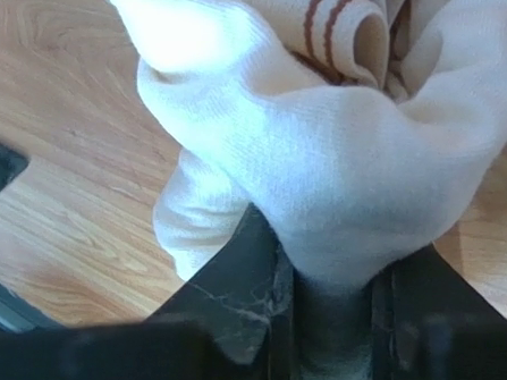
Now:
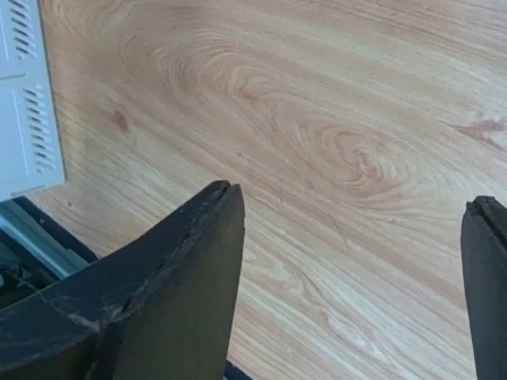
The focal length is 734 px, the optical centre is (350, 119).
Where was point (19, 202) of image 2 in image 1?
out of view
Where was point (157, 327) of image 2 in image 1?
on the gripper
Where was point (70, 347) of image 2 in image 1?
on the gripper
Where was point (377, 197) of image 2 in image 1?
hidden
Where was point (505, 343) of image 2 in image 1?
on the gripper
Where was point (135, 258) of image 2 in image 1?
on the gripper
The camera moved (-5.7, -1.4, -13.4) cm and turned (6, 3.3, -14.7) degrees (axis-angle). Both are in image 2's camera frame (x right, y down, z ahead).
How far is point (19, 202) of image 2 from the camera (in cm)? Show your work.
Same point in image 1: out of view, so can't triangulate
Estimated depth ≈ 59.7 cm
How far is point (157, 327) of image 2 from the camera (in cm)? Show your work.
Same point in image 1: it moves with the camera, so can't triangulate
Estimated depth ≈ 9.1 cm
